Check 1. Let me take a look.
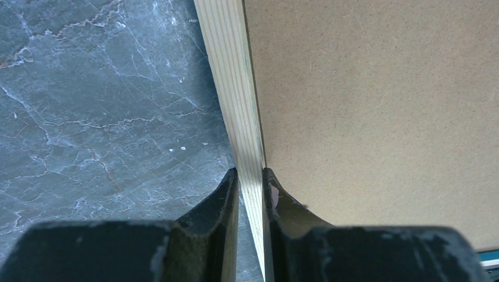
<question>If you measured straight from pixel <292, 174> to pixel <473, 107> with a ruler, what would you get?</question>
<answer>about 11.4 cm</answer>
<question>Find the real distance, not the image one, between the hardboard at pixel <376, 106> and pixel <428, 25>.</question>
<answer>about 4.4 cm</answer>
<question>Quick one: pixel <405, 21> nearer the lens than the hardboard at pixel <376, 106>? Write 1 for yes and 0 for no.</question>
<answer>1</answer>
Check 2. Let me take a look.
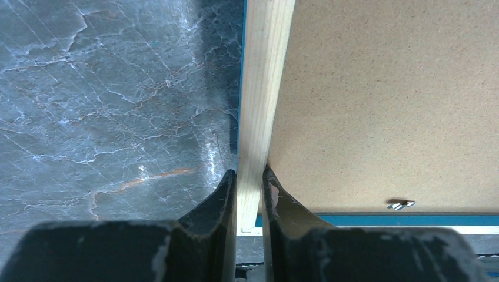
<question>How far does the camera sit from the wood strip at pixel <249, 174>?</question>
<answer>about 14.3 cm</answer>
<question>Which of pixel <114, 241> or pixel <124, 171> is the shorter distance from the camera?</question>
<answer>pixel <114, 241></answer>
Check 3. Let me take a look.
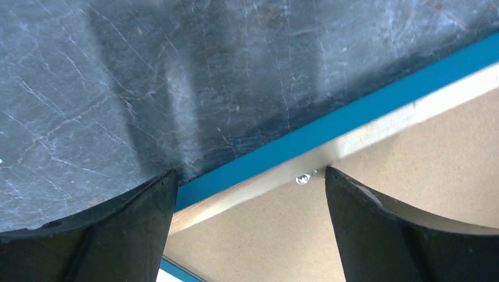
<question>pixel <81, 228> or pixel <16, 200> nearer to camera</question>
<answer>pixel <81, 228></answer>
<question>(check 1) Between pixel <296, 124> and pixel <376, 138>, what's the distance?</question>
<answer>about 5.4 cm</answer>
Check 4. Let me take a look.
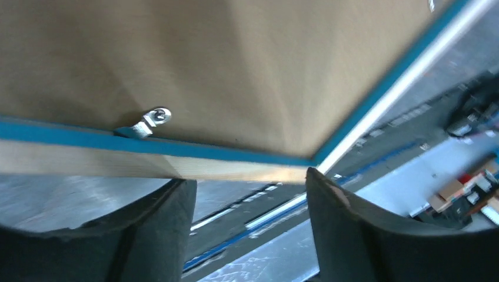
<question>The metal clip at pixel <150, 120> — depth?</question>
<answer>about 11.0 cm</answer>
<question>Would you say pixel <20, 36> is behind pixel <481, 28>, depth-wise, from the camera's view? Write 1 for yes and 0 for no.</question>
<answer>0</answer>
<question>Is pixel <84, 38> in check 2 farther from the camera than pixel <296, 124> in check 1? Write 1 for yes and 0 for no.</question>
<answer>0</answer>
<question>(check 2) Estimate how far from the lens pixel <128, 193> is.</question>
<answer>about 17.7 cm</answer>
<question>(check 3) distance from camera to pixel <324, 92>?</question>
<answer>about 12.9 cm</answer>
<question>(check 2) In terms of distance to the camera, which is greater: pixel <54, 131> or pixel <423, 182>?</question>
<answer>pixel <423, 182></answer>
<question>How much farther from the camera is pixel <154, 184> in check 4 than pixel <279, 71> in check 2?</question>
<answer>3.9 cm</answer>
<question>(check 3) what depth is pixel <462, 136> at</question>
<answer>about 14.6 cm</answer>
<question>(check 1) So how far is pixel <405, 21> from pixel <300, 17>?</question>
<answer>about 5.0 cm</answer>
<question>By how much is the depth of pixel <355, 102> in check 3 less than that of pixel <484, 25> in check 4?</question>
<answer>5.0 cm</answer>
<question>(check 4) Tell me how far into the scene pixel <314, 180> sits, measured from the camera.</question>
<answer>about 12.5 cm</answer>
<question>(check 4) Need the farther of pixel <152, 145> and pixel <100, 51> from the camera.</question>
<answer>pixel <152, 145></answer>
